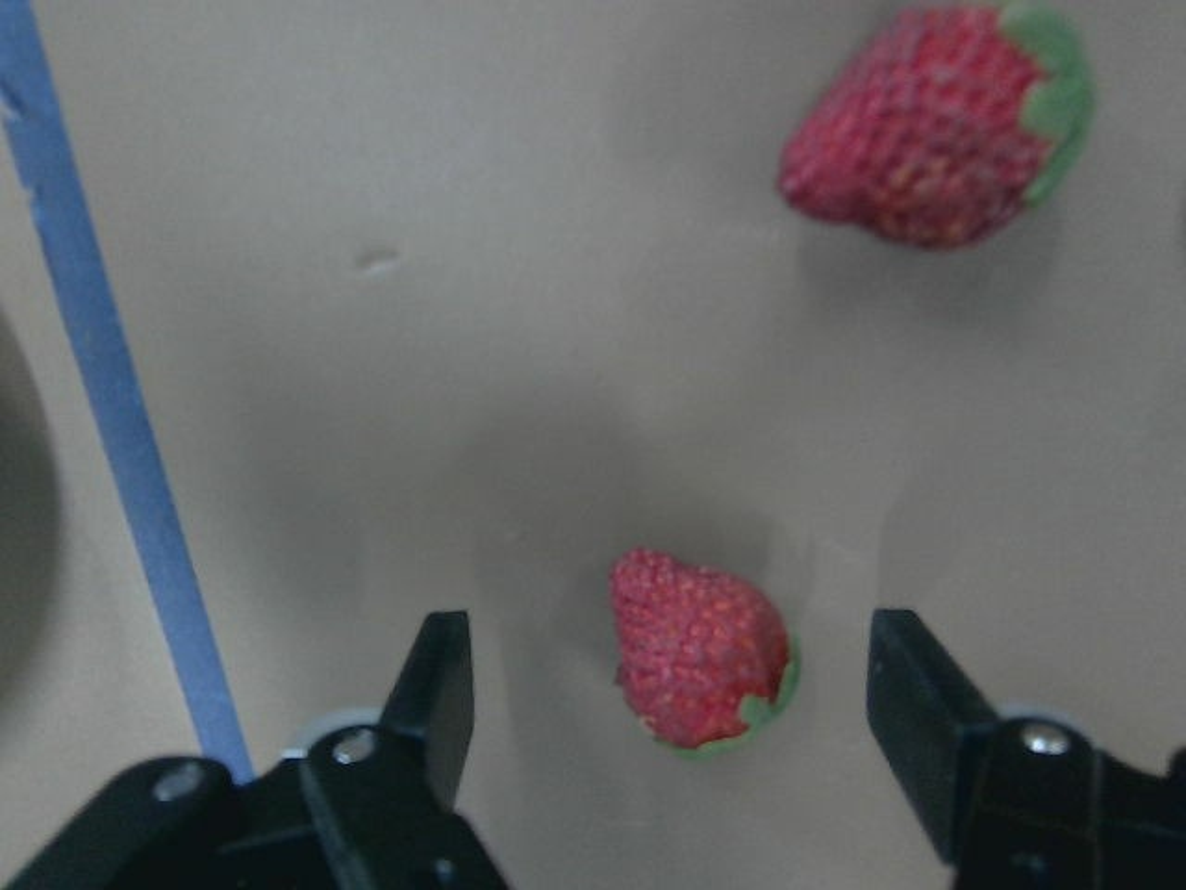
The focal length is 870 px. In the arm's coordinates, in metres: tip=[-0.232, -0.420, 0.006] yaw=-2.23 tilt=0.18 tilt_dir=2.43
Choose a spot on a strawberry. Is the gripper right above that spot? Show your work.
Strawberry: at (953, 125)
Where the gripper would land: (670, 652)
Offset right in the picture ≈ 0.033 m
Offset up in the picture ≈ 0.091 m
Picture right, in the arm's axes = (cos(yaw), sin(yaw)) = (cos(-2.23), sin(-2.23)) = (-0.612, -0.790)
Picture up, in the arm's axes = (-sin(yaw), cos(yaw)) = (0.790, -0.612)
Move = offset right × picture right + offset up × picture up = 0.033 × (-0.612, -0.790) + 0.091 × (0.790, -0.612) = (0.052, -0.082) m
Goal = tip + move = (-0.232, -0.420) + (0.052, -0.082) = (-0.180, -0.502) m
Distance to move = √(0.052² + (-0.082)²) = 0.097 m
Lined up (within 0.02 m)? 0.097 ≥ 0.02, so no
